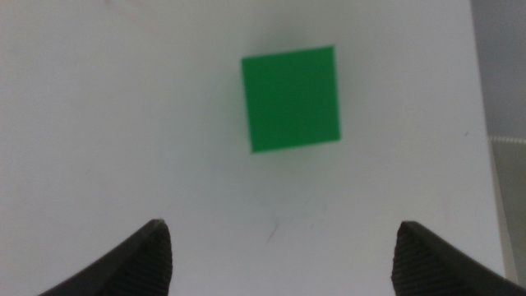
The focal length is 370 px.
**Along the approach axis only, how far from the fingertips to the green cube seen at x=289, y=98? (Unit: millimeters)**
94

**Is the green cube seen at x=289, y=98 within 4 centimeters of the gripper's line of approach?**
yes

